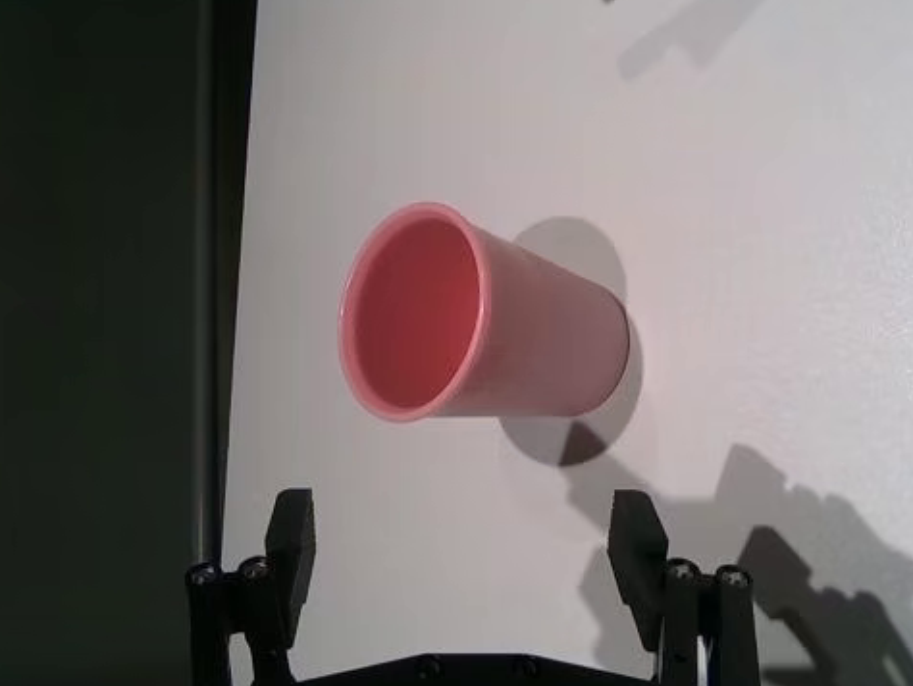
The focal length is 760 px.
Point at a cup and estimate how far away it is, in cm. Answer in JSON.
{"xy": [488, 338], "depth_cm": 20.8}
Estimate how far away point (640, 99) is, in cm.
28.2
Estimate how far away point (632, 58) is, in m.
0.29
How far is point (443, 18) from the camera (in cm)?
38.3
